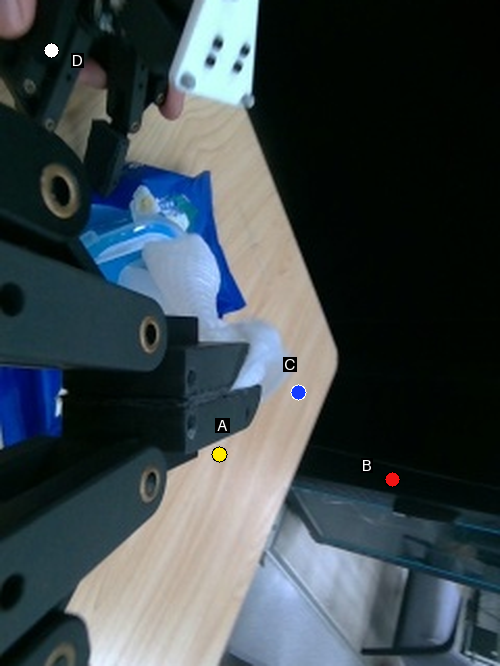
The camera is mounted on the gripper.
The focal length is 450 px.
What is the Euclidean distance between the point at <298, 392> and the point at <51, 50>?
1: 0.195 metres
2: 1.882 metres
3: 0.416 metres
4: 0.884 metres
3
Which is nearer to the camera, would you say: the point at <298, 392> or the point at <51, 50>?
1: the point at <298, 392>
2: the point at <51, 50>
2
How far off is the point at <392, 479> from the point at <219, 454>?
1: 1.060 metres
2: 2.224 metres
1
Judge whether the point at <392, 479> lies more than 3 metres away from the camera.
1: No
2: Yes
1
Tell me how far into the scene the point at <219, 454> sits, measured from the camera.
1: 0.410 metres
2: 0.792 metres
1
